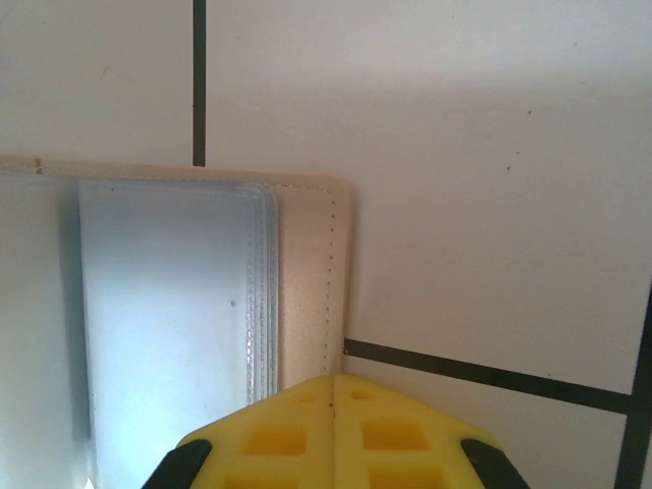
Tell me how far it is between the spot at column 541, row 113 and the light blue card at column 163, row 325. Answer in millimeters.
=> about 99 millimeters
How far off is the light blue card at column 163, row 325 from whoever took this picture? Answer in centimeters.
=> about 10.5 centimeters
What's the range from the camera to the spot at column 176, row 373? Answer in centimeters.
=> about 10.6 centimeters
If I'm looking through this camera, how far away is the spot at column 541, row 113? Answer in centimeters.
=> about 7.1 centimeters
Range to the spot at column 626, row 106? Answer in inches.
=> about 2.6 inches
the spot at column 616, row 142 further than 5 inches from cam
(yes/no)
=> no
